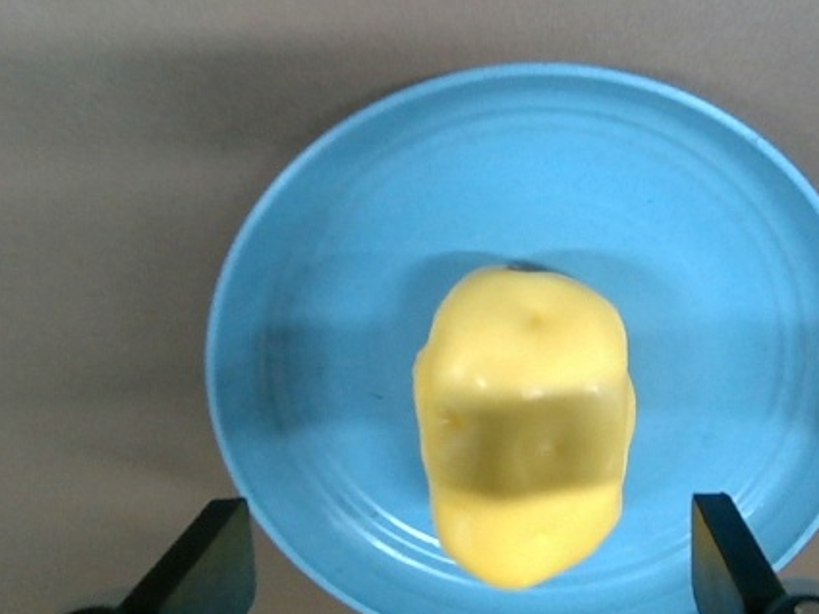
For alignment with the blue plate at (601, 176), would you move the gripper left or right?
The blue plate at (601, 176)? right.
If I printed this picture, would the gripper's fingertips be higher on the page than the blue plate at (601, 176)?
No.
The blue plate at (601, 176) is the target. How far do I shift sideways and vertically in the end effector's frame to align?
It's 0.035 m to the right and 0.072 m up in the gripper's frame.
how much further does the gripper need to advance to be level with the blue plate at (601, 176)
0.064 m in the pointing direction.
